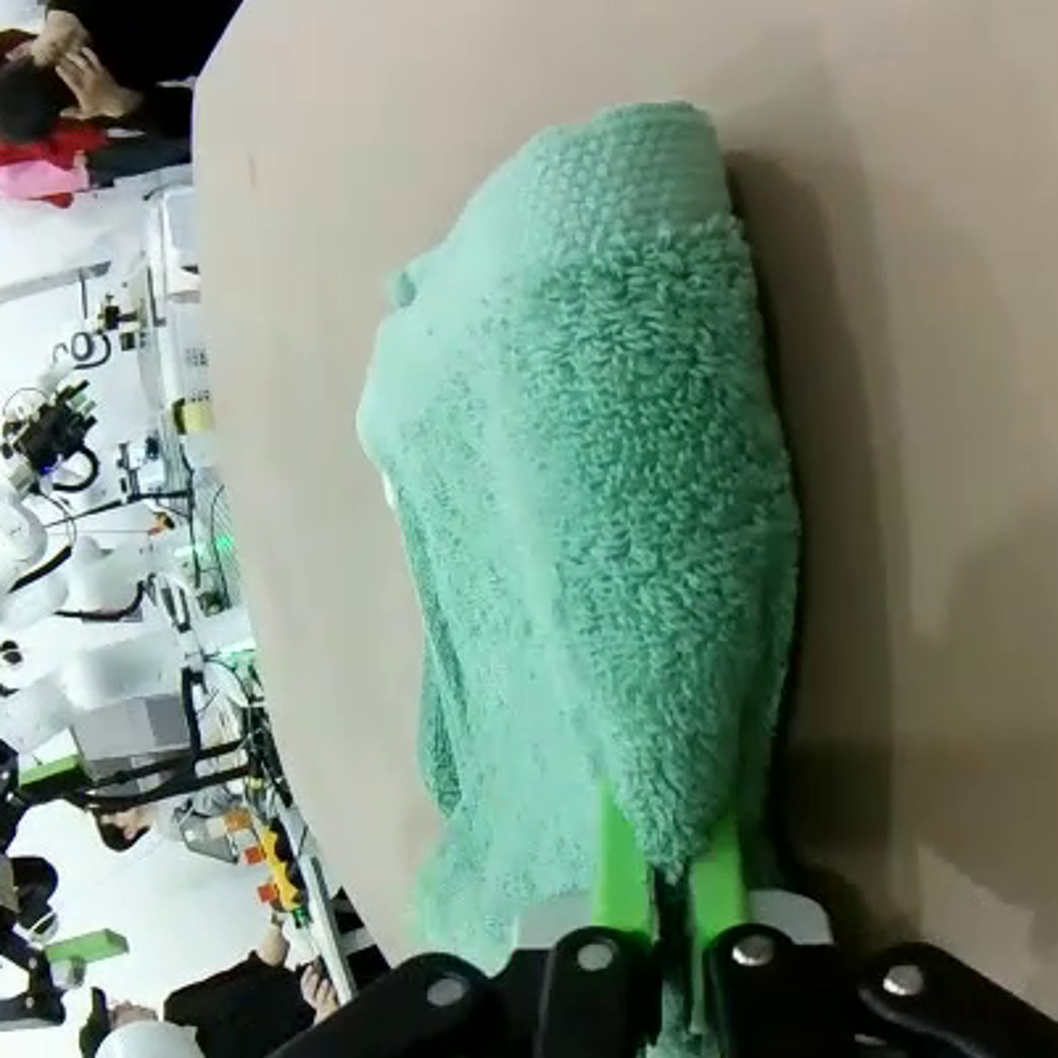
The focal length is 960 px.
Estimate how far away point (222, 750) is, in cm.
204.1
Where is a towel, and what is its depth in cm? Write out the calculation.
Position in the image: (594, 539)
Edges: (535, 138), (623, 808)
Size in the image = sqrt((623 - 535)^2 + (808 - 138)^2) = 676 px
Real size: about 9.4 cm
Depth = focal length * real size / size in the image = 960 * 9.4 / 676 = 13.3 cm
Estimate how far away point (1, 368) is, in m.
3.938
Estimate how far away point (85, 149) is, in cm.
366.3
